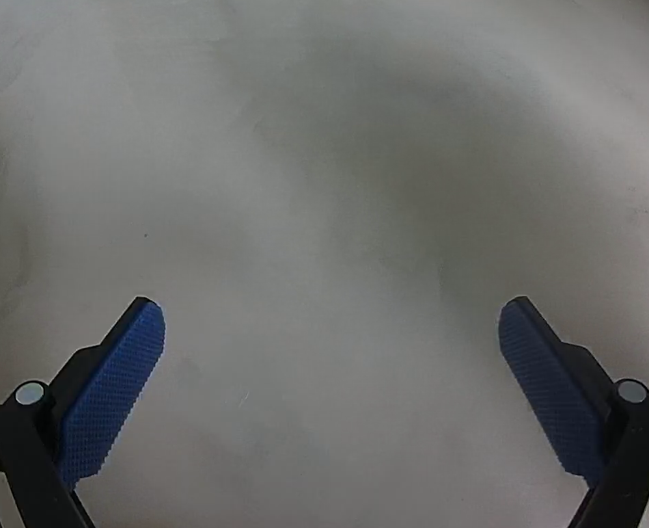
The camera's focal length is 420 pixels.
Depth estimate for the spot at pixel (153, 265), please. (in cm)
17.3cm
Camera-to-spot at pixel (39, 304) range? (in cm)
16.4cm
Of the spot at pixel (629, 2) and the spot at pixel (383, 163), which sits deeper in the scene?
The spot at pixel (629, 2)
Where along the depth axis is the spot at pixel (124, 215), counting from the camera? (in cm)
18.2cm
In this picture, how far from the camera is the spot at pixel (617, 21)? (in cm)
26.4cm
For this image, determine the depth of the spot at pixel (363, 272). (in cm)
17.4cm
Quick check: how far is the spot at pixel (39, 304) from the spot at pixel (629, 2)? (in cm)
53.8cm
